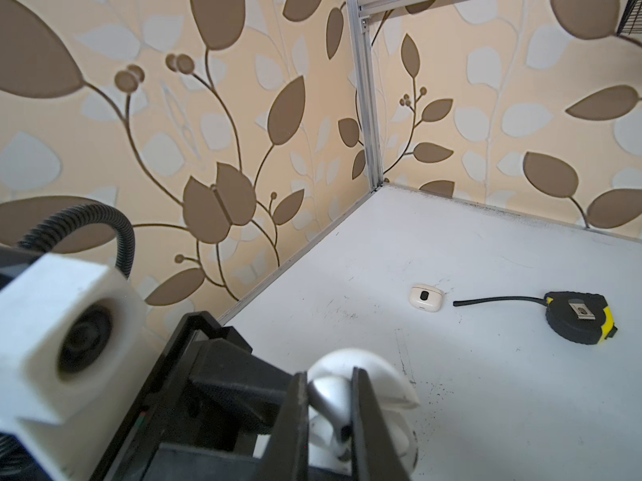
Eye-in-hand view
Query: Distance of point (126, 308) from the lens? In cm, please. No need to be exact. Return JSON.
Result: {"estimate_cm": 9}
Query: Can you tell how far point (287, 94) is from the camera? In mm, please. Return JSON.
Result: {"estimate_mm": 581}
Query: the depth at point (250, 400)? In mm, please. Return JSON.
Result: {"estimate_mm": 127}
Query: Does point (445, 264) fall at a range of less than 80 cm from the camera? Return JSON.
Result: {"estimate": true}
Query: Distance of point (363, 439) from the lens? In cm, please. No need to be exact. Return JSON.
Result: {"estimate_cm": 6}
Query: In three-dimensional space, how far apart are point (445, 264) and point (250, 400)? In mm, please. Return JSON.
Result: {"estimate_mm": 493}
